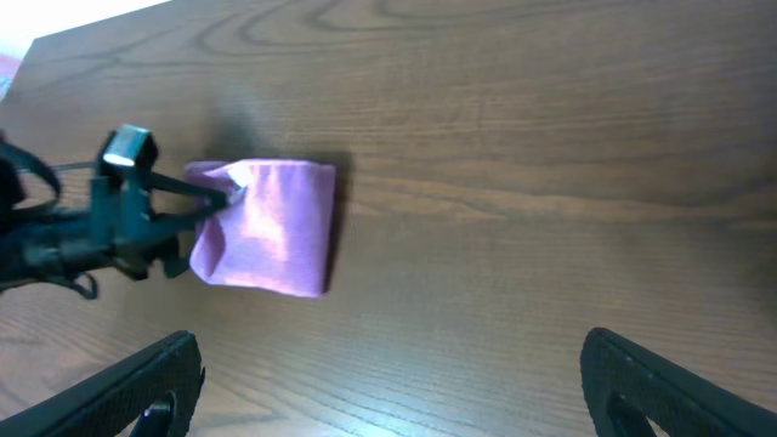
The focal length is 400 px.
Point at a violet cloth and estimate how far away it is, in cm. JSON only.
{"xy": [262, 240], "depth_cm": 34.1}
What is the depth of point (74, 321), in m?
0.47
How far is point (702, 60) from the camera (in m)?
0.29
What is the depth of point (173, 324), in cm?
40.4
